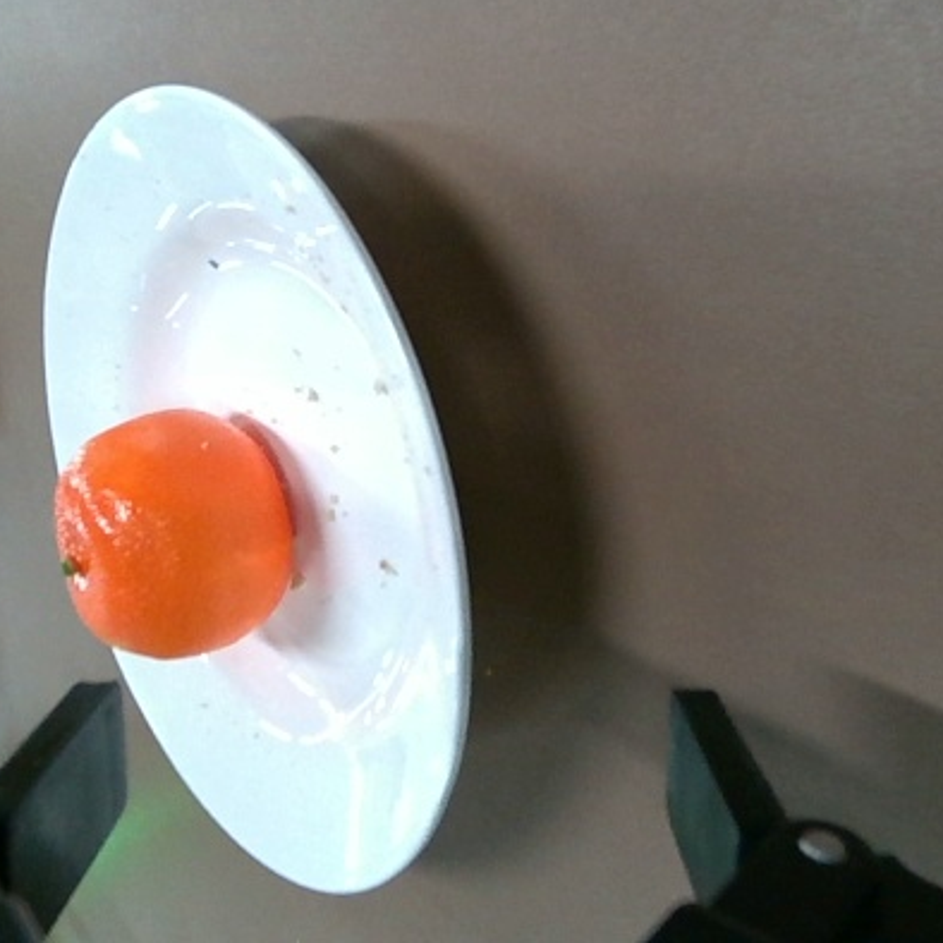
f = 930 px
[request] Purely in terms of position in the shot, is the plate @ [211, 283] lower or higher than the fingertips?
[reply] higher
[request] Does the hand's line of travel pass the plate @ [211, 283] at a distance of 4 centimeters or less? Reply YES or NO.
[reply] NO
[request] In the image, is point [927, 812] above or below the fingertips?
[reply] below
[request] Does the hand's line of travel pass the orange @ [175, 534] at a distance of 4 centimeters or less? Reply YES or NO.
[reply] NO
